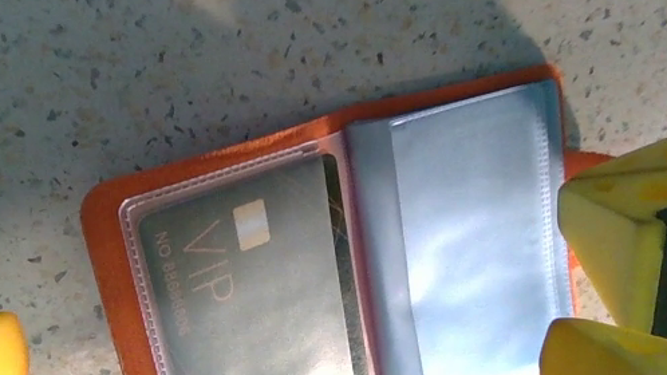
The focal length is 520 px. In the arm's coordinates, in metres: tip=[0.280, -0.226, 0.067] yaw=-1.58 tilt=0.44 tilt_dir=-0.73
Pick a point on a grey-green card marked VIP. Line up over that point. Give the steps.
Grey-green card marked VIP: pixel (248, 302)
Where the gripper would land: (238, 271)
Error right in the image ≈ 0.002 m
Error up in the image ≈ -0.009 m
Image right, in the arm's axes = (cos(yaw), sin(yaw)) = (cos(-1.58), sin(-1.58)) = (-0.009, -1.000)
Image up, in the arm's axes = (-sin(yaw), cos(yaw)) = (1.000, -0.009)
Move = error right * image right + error up * image up = 0.002 * (-0.009, -1.000) + (-0.009) * (1.000, -0.009) = (-0.009, -0.002) m
Target = tip + move = (0.280, -0.226) + (-0.009, -0.002) = (0.271, -0.228) m
Length of the move = sqrt((-0.009)^2 + (-0.002)^2) = 0.009 m
Lined up already (within 0.02 m)? 0.009 < 0.02, so yes
